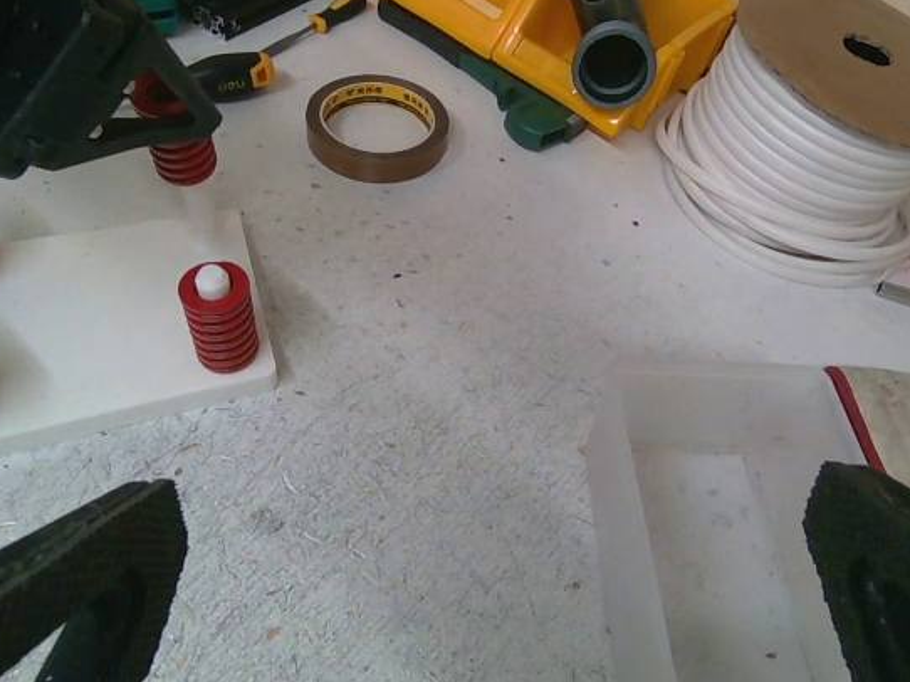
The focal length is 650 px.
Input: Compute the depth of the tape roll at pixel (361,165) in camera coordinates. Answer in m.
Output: It's roughly 0.427 m from the lens.
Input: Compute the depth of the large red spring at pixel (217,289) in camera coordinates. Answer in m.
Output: It's roughly 0.284 m from the lens.
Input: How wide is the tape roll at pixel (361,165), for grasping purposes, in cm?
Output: Around 9.6 cm across.
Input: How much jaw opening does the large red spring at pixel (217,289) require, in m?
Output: Somewhere near 0.028 m.
